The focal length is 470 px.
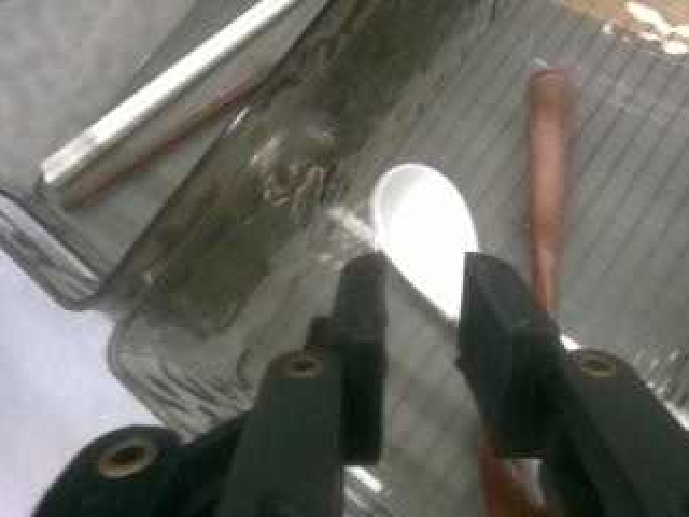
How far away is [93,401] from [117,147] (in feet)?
0.440

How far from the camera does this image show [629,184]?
19.0 cm

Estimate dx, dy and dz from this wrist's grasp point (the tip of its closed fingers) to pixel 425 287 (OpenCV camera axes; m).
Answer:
(0.015, 0.005, 0.080)

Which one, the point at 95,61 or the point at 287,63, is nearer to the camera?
the point at 287,63

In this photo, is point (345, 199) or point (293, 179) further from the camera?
point (345, 199)

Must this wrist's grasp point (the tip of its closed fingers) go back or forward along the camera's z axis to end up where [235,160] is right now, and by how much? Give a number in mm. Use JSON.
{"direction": "forward", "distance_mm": 49}

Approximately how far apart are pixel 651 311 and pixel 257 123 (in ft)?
0.538

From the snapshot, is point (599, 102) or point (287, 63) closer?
point (287, 63)

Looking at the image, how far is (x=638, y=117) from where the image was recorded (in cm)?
19.8

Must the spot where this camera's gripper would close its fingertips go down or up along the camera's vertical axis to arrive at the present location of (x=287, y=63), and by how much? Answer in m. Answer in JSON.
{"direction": "up", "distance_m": 0.072}

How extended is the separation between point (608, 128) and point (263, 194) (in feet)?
0.503

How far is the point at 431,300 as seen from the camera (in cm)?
19.5

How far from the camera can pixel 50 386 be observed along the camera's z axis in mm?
238

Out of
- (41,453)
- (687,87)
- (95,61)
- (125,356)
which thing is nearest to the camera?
(125,356)

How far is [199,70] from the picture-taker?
268 mm

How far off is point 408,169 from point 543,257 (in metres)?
0.069

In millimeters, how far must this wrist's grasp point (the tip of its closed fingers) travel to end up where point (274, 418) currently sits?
63

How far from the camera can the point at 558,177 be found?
0.196m

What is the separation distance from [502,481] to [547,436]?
0.113 m

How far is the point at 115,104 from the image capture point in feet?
0.927

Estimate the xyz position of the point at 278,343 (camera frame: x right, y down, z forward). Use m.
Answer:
(-0.029, 0.038, 0.211)

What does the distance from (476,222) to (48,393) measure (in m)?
0.219

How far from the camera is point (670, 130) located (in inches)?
7.58

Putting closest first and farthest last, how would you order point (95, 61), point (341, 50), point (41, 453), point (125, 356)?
point (125, 356)
point (341, 50)
point (41, 453)
point (95, 61)

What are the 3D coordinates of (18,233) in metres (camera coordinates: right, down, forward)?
(-0.119, -0.009, 0.181)

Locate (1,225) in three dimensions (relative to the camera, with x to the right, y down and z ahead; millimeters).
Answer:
(-124, -12, 179)

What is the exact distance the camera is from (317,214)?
217 millimetres
